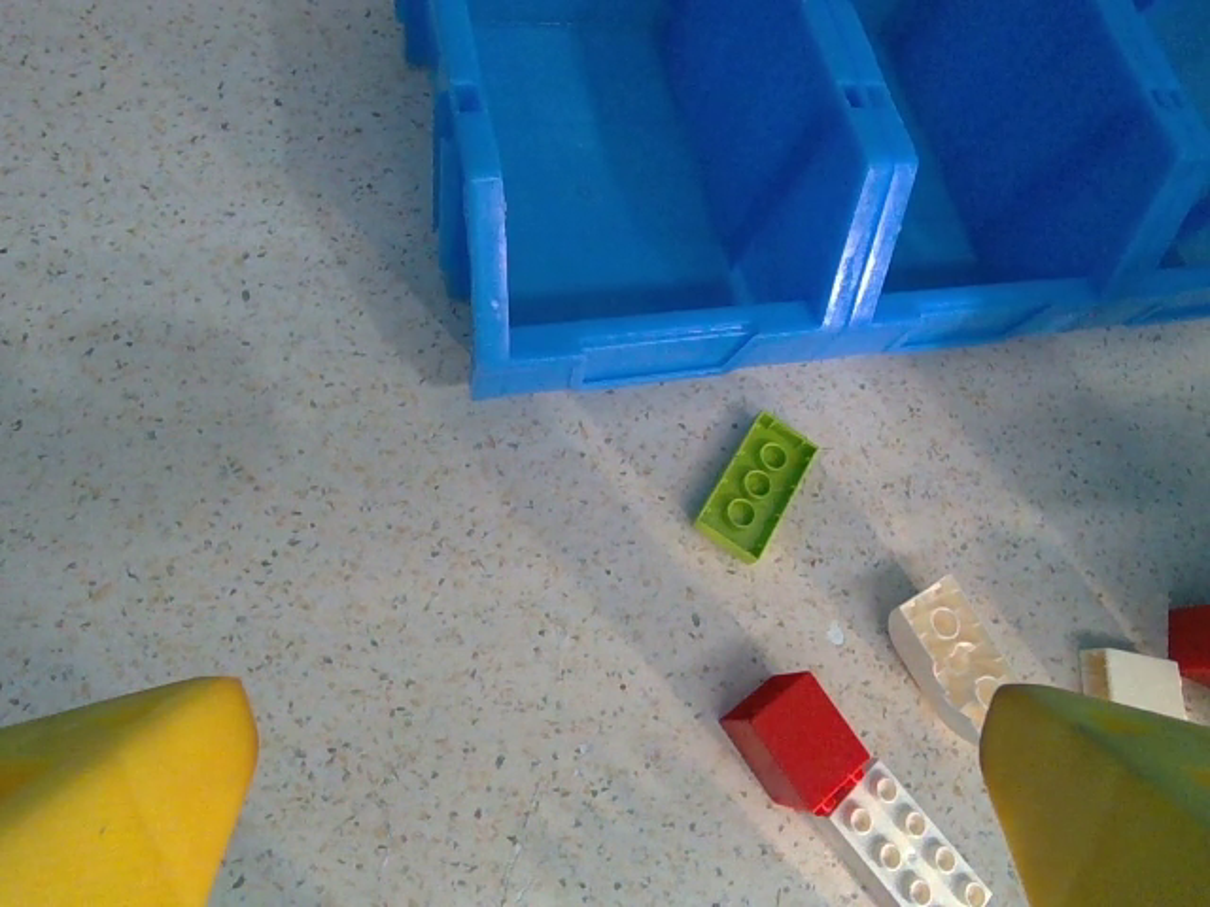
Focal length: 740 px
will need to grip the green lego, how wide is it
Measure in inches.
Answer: 1.2
